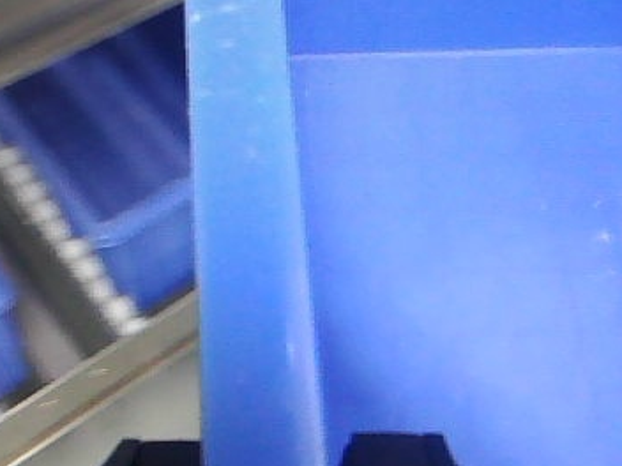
The estimated depth of the spot at <380, 87> from the camera is 319mm.
Between the spot at <304, 442> and the spot at <324, 237>, the one lying at greater depth is the spot at <324, 237>.
The distance from the camera to the spot at <522, 214> is 303mm.
